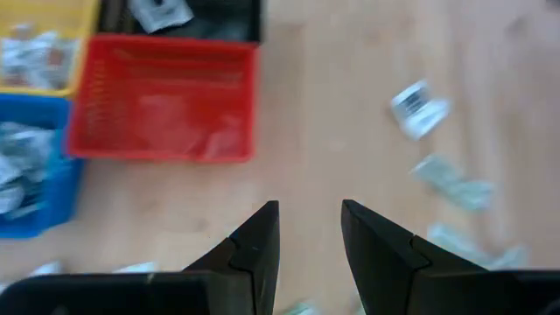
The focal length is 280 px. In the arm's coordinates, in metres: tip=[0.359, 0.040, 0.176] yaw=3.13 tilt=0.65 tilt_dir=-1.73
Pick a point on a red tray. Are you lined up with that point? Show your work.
Red tray: at (167, 101)
Where the gripper would land if lowered straight down: (273, 232)
Offset right in the image ≈ -0.114 m
Offset up in the image ≈ 0.134 m
Image right, in the arm's axes = (cos(yaw), sin(yaw)) = (cos(3.13), sin(3.13)) = (-1.000, 0.012)
Image up, in the arm's axes = (-sin(yaw), cos(yaw)) = (-0.012, -1.000)
Move = offset right × image right + offset up × image up = -0.114 × (-1.000, 0.012) + 0.134 × (-0.012, -1.000) = (0.112, -0.135) m
Goal = tip + move = (0.359, 0.040) + (0.112, -0.135) = (0.471, -0.095) m
Length of the move = √(0.112² + (-0.135)²) = 0.175 m
Lined up (within 0.02 m)? 0.175 ≥ 0.02, so no
